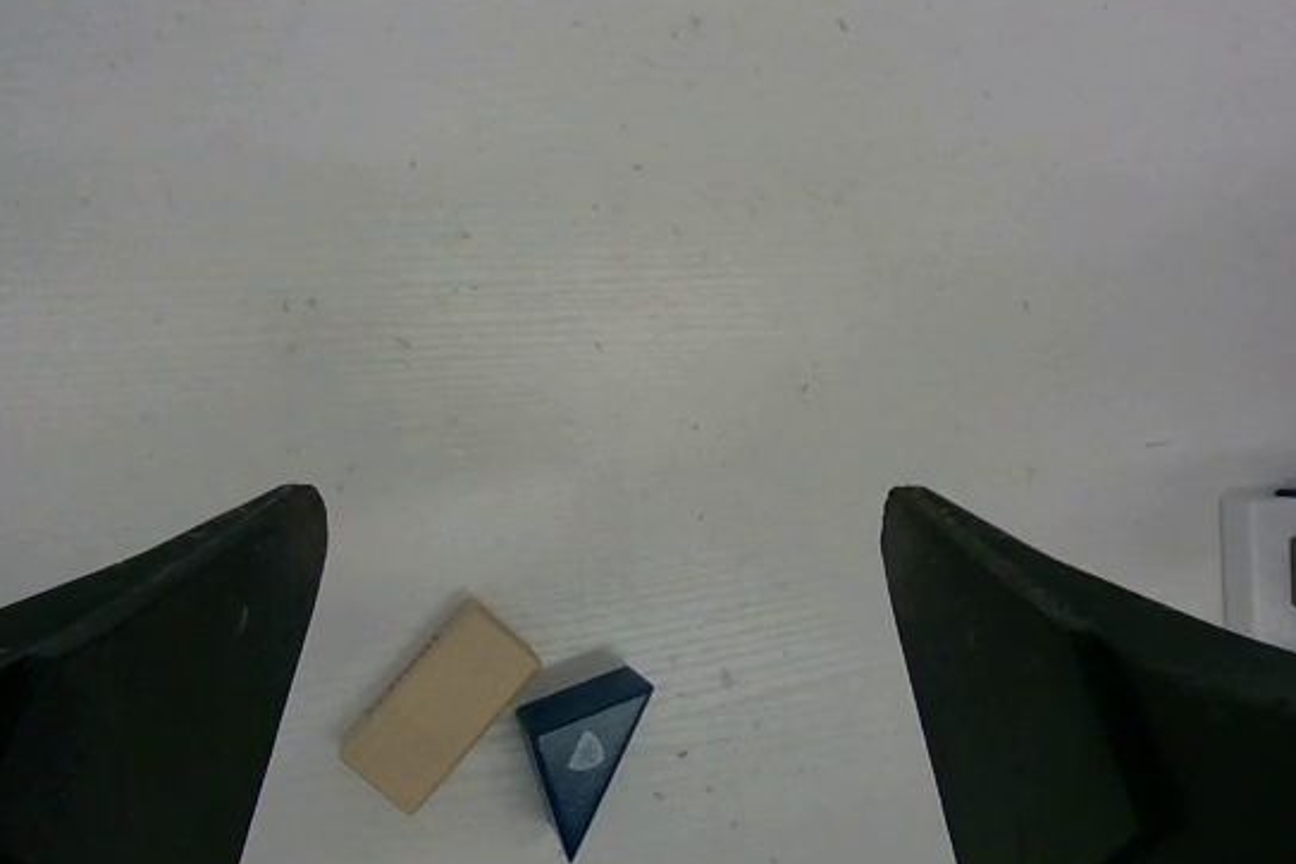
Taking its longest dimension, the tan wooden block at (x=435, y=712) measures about 6cm.
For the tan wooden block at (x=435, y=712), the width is 3cm.
